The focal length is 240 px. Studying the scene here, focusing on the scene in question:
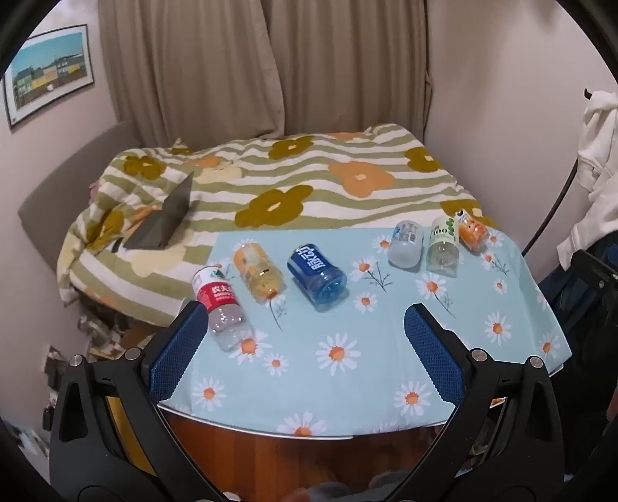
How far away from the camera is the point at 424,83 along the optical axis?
114.4cm

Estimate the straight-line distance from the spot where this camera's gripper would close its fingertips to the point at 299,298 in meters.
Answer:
0.269

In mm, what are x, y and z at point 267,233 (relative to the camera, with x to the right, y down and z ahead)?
(-87, -7, 513)

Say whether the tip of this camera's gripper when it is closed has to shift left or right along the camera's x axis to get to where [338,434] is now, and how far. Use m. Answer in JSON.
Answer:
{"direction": "right", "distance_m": 0.040}

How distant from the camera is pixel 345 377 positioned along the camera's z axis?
286mm

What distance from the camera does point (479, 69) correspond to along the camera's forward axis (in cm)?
67.5

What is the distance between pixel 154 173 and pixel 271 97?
0.788 metres

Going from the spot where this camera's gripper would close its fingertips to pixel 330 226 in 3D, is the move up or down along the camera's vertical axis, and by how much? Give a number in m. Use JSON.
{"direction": "up", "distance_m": 0.068}

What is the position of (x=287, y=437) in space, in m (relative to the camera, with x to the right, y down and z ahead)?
(-0.025, 0.257, 0.223)

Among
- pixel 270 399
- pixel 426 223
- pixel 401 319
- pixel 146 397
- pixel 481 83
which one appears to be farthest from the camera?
pixel 481 83

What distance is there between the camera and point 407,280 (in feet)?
1.302

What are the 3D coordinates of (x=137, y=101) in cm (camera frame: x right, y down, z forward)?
(-120.0, -95.4, 115.8)

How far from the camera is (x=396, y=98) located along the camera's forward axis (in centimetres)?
136.1

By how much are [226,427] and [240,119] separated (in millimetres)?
1574

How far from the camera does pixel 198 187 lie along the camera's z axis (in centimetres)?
102.3

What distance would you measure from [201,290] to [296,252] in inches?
6.58

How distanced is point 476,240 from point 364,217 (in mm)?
408

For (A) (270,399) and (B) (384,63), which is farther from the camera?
(B) (384,63)

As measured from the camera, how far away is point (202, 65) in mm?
1120

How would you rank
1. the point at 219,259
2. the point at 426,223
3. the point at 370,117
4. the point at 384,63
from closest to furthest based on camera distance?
1. the point at 219,259
2. the point at 426,223
3. the point at 384,63
4. the point at 370,117

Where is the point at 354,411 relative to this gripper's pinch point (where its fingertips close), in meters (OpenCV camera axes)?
(0.063, 0.195, 0.116)

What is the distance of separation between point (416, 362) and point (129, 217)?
46.82 inches

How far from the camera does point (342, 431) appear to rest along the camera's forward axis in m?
0.227

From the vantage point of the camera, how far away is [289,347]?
327 mm

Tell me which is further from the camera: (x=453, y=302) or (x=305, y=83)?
(x=305, y=83)

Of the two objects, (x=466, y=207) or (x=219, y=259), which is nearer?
(x=219, y=259)

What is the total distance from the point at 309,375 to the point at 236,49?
61.37 inches
